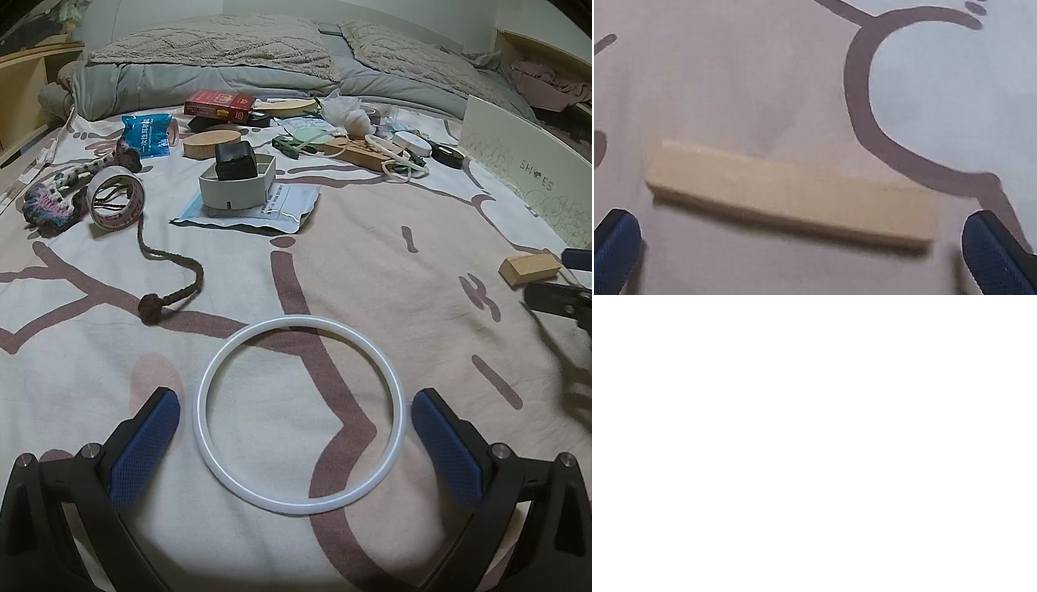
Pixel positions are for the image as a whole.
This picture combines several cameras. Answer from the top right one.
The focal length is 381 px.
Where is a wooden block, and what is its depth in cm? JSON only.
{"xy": [794, 198], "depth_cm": 12.3}
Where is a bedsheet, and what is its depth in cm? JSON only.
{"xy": [739, 62], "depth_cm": 16.3}
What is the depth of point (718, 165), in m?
0.127
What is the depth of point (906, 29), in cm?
18.2
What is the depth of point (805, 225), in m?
0.120
